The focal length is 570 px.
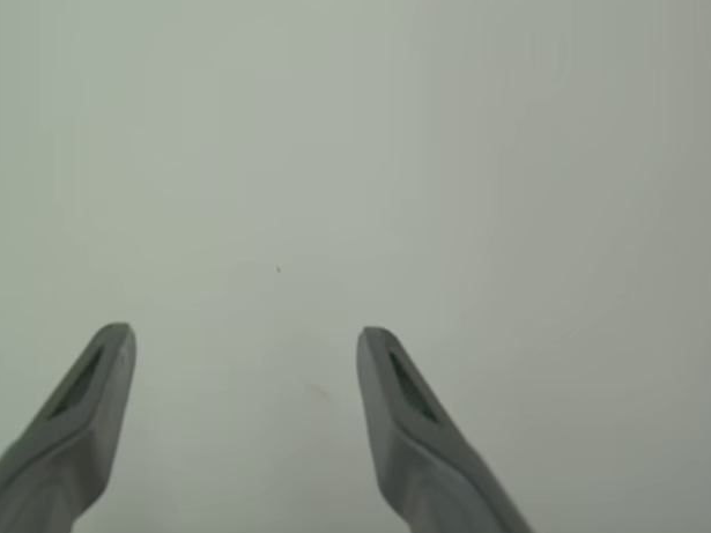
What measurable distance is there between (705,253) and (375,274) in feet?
1.025

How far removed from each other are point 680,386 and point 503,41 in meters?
0.383

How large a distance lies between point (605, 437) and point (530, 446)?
0.243 ft

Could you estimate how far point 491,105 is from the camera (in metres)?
0.527

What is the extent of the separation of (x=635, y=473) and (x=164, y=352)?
505 mm

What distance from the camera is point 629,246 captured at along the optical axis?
1.995ft

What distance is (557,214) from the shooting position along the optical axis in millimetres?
593

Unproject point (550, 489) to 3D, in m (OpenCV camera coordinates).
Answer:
(0.208, 0.244, 0.667)

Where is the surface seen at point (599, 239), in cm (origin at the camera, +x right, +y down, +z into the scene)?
(23.6, -2.6, 61.2)

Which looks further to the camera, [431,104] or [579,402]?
[579,402]

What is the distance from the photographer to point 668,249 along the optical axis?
0.601 metres

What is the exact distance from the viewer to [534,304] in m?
0.633

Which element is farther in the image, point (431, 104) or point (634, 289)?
point (634, 289)

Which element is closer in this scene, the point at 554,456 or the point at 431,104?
the point at 431,104

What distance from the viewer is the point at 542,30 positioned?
51.4cm

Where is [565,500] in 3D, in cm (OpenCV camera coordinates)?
(22.3, 25.4, 66.6)

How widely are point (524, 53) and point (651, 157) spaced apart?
172 millimetres

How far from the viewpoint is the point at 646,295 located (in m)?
0.613

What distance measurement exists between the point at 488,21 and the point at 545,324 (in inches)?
12.17

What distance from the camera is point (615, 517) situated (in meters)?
0.659

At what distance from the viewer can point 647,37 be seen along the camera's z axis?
0.546 m
